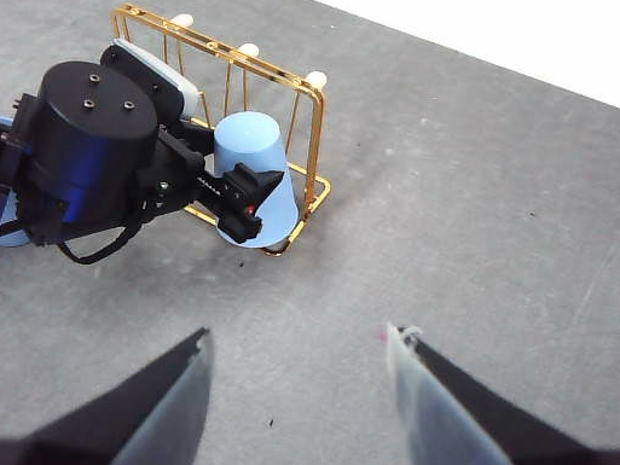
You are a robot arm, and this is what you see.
point (x=384, y=420) distance from viewpoint: 466 mm
point (x=25, y=54) z distance from camera: 712 mm
viewer distance to point (x=487, y=28): 799 mm
line length point (x=25, y=54) to point (x=384, y=420): 633 mm
camera range to point (x=552, y=460): 67 mm
far object point (x=312, y=226) vs point (x=536, y=139): point (x=536, y=139)
point (x=606, y=221) depth value: 641 mm
